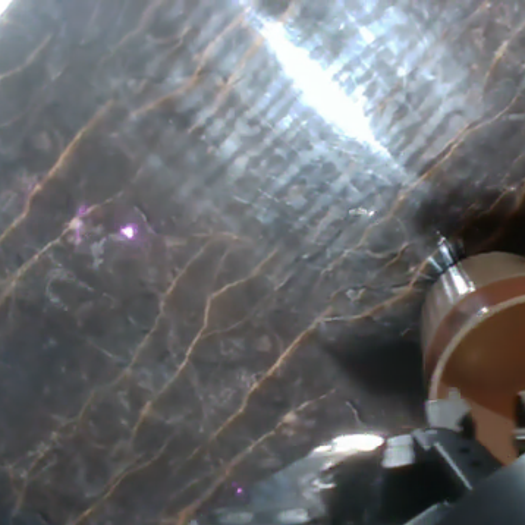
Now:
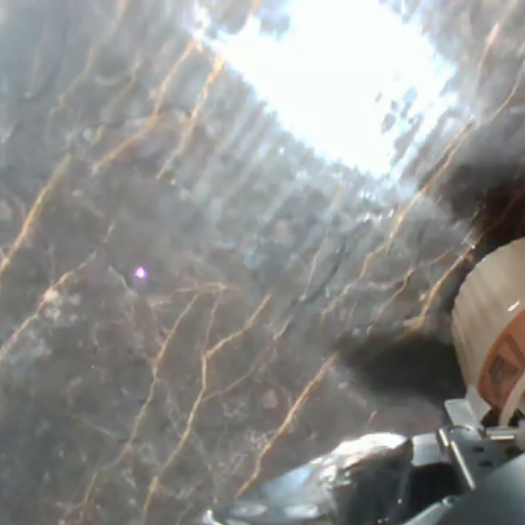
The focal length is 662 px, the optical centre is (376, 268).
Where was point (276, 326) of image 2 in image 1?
[278, 278]
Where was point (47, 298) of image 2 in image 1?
[72, 226]
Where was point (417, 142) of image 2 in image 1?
[424, 133]
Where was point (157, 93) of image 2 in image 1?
[200, 57]
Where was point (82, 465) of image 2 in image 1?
[82, 383]
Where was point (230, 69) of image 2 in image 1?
[268, 46]
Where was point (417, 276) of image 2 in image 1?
[410, 250]
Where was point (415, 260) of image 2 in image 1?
[410, 236]
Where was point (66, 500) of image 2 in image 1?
[62, 414]
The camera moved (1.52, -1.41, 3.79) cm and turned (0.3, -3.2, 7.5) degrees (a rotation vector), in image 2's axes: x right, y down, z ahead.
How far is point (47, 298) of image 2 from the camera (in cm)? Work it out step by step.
Same point in image 1: (72, 226)
Lens distortion: small
Without the rotation = (72, 226) rotated by (-0.3, 3.2, -7.5) degrees = (113, 267)
Shift in x = 113 - 47 = 66 px
Pixels from centre = 113 - 376 = -263 px
Depth = (focal length * move right - pixels from centre * move ahead) / shift = (662 * 1.52 - (-263) * 3.79) / 66 = (1006.24 - (-996.77)) / 66 = 2003.01 / 66 = 30.3 cm
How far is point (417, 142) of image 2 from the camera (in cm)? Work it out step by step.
Same point in image 1: (424, 133)
Lens distortion: small
Without the rotation = (424, 133) rotated by (-0.3, 3.2, -7.5) degrees = (443, 128)
Shift in x = 443 - 417 = 26 px
Pixels from centre = 443 - 376 = 67 px
Depth = (focal length * move right - pixels from centre * move ahead) / shift = (662 * 1.52 - 67 * 3.79) / 26 = (1006.24 - 253.93) / 26 = 752.31 / 26 = 28.9 cm
